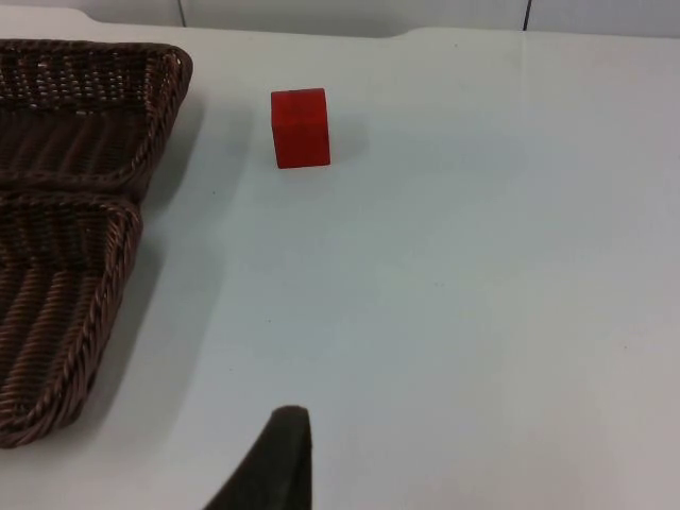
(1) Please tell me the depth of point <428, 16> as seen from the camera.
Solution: About 731 mm from the camera.
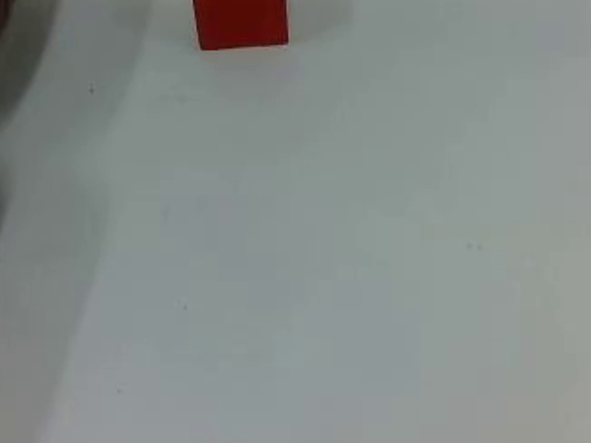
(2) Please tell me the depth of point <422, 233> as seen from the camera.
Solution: About 499 mm from the camera.
